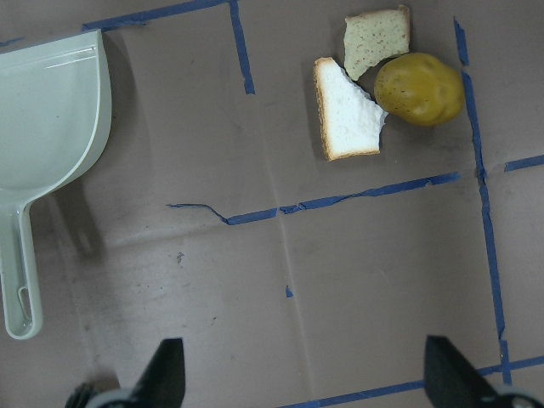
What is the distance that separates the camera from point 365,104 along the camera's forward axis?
42.4 cm

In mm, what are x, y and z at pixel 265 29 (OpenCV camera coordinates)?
(-9, -190, 430)

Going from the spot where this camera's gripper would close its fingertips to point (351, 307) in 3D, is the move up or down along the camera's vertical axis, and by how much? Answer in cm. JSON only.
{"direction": "down", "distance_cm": 6.3}

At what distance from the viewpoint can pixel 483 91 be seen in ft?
1.432

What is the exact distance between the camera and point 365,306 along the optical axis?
0.463 m

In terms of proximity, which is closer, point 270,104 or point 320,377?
point 270,104

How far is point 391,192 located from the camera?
1.473 ft

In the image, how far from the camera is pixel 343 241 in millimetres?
455

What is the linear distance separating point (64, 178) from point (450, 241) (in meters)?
0.419

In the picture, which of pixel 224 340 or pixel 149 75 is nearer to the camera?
pixel 149 75

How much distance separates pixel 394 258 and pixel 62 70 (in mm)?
427

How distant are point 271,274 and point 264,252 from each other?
27mm

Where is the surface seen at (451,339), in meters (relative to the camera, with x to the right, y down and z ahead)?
(0.211, 0.161, 0.468)

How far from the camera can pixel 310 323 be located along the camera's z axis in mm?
465

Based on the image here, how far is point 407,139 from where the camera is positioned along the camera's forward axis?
1.452 feet

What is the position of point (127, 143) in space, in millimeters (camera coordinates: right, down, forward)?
(-164, -68, 443)

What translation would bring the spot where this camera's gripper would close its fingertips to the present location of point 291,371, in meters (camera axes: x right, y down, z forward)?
(0.009, 0.143, 0.312)

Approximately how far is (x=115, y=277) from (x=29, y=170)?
6.07 inches

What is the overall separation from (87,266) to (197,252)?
0.129 metres

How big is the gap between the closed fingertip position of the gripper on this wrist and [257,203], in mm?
297

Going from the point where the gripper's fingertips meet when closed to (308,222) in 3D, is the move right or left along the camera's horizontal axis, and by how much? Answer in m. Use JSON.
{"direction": "right", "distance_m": 0.029}

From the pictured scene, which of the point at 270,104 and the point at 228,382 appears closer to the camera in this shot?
the point at 270,104

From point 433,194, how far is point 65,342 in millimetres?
464

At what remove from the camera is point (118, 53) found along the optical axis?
0.433 metres

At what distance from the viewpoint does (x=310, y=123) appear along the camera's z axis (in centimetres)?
44.1
